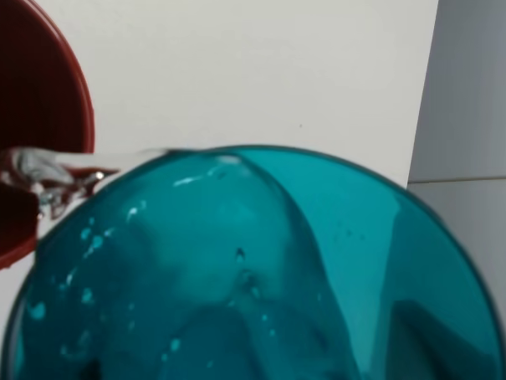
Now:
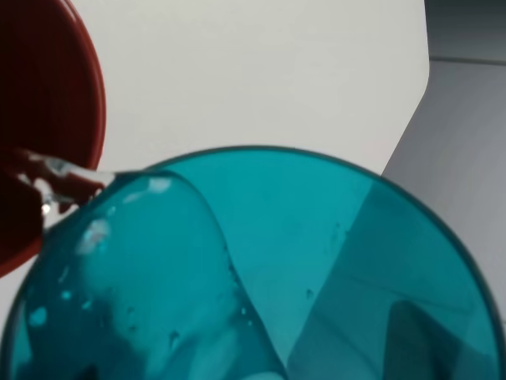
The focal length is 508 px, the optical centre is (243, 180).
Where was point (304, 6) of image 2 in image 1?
out of view
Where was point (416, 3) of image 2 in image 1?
out of view
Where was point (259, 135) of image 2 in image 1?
[278, 75]
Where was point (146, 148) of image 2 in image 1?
[169, 122]
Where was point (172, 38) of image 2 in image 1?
[154, 10]
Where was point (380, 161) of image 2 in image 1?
[420, 61]
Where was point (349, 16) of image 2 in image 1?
out of view
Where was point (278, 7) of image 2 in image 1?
out of view
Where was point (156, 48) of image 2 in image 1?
[143, 26]
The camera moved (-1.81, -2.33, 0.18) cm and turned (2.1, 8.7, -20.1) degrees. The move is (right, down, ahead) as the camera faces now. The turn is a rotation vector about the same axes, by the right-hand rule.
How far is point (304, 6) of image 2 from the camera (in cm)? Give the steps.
Same point in image 1: out of view, so can't triangulate
Depth by eye ≈ 34.4 cm
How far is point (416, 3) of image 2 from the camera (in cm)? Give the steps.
Same point in image 1: out of view, so can't triangulate
Depth by eye ≈ 48.8 cm
